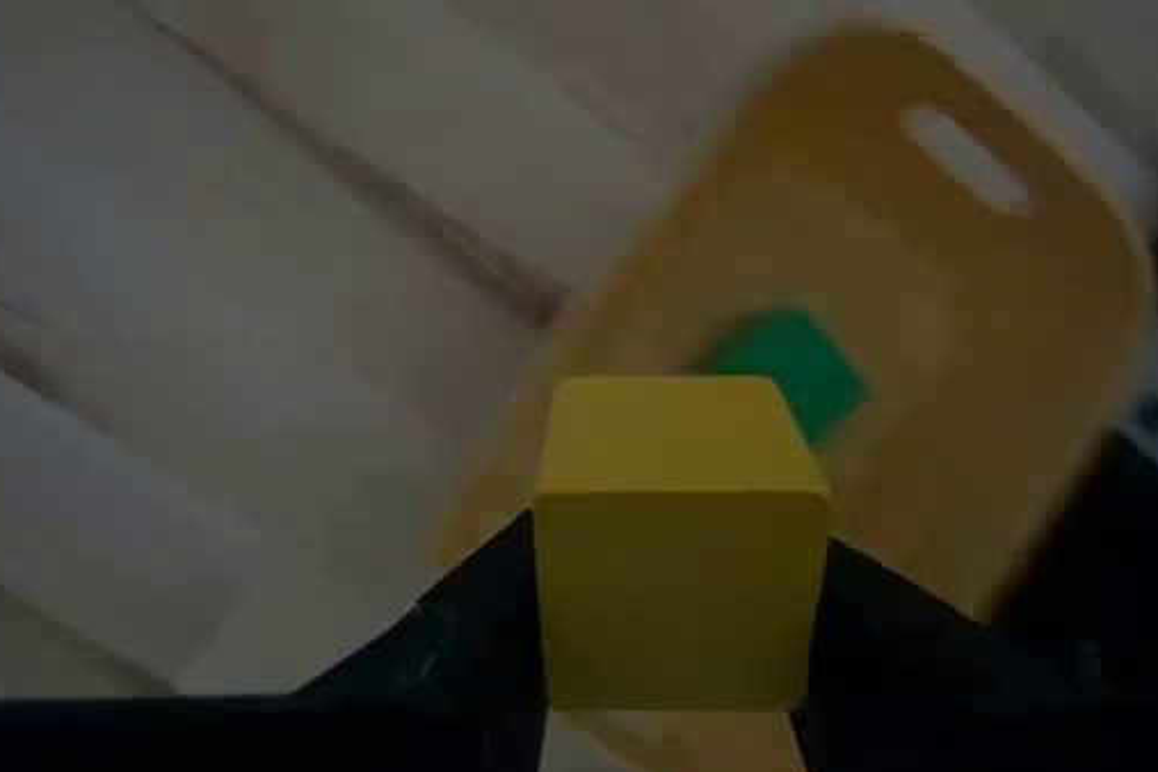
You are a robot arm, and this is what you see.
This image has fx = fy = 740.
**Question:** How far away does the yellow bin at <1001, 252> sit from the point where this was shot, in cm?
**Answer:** ~18.0 cm

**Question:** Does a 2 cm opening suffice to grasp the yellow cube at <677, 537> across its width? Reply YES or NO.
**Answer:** NO

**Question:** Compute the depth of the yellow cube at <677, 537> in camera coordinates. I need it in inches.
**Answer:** ~3.2 in

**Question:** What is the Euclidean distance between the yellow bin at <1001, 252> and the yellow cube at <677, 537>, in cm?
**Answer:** ~14.4 cm

